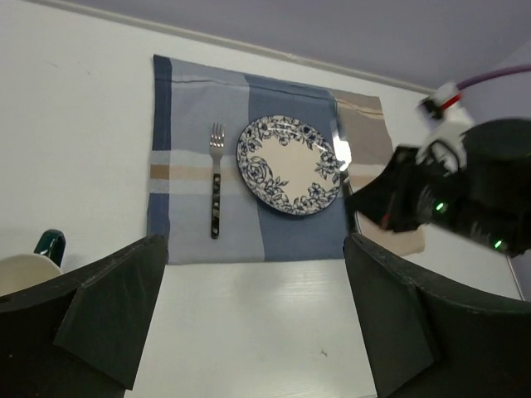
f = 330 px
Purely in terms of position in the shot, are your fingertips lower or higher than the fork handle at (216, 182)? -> In the shot, the fingertips appear lower than the fork handle at (216, 182).
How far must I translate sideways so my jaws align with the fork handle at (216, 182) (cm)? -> Looks like 8.0 cm to the left.
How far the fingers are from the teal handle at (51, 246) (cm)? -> 31.5 cm.
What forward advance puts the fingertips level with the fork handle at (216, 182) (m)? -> About 0.298 m.
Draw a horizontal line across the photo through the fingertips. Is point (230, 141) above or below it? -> In the photo, point (230, 141) is above the fingertips.
